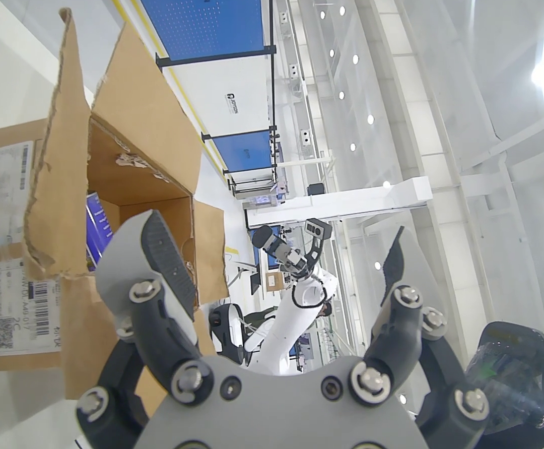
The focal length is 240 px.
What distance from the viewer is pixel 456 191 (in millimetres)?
4550

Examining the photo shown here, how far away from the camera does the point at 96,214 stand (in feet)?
1.189

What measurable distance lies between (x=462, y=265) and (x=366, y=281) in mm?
2537

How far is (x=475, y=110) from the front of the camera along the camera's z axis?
12.923ft

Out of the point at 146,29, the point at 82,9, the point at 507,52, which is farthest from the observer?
the point at 507,52

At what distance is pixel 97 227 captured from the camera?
14.27 inches

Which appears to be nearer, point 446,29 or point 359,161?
point 446,29

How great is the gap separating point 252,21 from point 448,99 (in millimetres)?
4414

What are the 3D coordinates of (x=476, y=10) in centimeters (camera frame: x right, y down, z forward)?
(346.2, -363.8, 344.3)

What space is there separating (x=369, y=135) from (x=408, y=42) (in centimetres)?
208.4

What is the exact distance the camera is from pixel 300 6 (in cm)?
670.6

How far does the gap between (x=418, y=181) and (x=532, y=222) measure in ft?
6.309

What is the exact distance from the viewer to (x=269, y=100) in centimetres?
286.2

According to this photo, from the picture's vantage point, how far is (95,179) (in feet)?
1.267

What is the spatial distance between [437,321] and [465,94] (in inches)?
228.84

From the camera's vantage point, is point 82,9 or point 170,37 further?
point 170,37

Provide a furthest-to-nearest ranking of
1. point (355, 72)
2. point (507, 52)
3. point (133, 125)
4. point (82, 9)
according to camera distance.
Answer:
point (355, 72) → point (507, 52) → point (82, 9) → point (133, 125)

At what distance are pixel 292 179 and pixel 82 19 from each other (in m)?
5.544

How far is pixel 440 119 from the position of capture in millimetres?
4540

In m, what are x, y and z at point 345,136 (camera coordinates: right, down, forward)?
(2.141, -2.543, 6.805)

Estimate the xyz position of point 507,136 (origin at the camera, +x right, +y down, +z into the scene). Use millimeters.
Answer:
(3930, -1461, 3577)

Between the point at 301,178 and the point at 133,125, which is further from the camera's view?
the point at 301,178

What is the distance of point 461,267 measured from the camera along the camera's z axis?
173.76 inches
